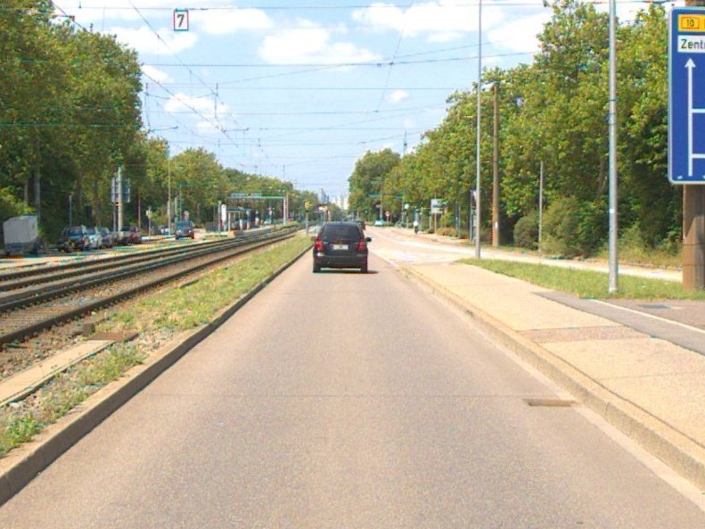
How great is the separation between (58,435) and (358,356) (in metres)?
7.64

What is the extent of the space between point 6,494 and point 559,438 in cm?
423

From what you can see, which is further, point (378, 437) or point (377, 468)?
point (378, 437)

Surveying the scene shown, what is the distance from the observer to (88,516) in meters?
7.56

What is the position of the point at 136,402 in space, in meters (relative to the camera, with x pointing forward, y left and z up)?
(12.24, 1.82, -1.11)

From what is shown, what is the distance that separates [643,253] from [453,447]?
185 ft

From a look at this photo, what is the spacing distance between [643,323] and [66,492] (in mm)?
12162

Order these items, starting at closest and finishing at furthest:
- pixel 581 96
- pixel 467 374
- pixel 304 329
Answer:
pixel 467 374
pixel 304 329
pixel 581 96

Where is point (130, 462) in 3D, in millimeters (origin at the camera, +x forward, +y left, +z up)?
(9230, 1408, -1198)

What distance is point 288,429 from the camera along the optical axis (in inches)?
426

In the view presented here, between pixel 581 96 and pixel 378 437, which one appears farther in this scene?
pixel 581 96

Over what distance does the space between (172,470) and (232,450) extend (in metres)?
1.00

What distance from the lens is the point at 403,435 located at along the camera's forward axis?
10668 millimetres

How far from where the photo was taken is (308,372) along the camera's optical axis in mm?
14959

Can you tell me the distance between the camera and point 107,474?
8.82 m

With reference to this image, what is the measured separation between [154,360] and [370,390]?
2.42 metres

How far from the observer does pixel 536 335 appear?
18004 millimetres

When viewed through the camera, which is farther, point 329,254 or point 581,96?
point 581,96

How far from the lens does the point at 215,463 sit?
921 centimetres

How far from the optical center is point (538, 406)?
12.3m

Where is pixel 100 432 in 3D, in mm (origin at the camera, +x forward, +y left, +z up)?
(10522, 1826, -1159)

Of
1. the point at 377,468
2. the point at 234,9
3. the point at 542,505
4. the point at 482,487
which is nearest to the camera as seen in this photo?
the point at 542,505

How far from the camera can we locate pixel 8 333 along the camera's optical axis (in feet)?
68.7
